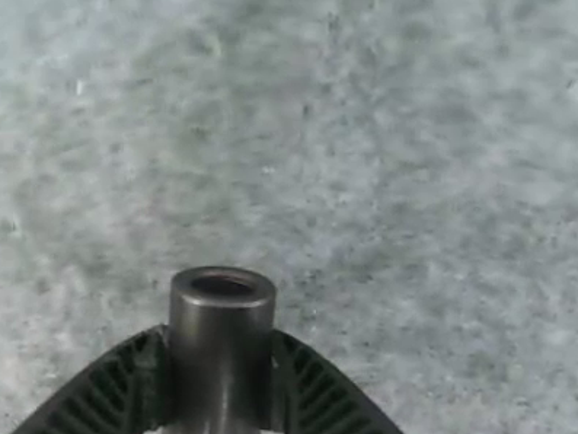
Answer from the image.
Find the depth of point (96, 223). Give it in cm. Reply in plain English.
Point (96, 223) lies at roughly 13.2cm from the camera.
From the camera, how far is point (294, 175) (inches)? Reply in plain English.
Point (294, 175) is at a depth of 5.1in.
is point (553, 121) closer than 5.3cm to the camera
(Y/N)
N
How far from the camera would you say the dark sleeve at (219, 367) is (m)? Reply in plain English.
The dark sleeve at (219, 367) appears at a camera distance of 0.111m.
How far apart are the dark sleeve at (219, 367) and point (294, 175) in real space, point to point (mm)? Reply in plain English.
The vector from the dark sleeve at (219, 367) to point (294, 175) has a length of 41mm.
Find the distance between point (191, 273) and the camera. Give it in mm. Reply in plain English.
Measured from the camera, point (191, 273) is 121mm away.
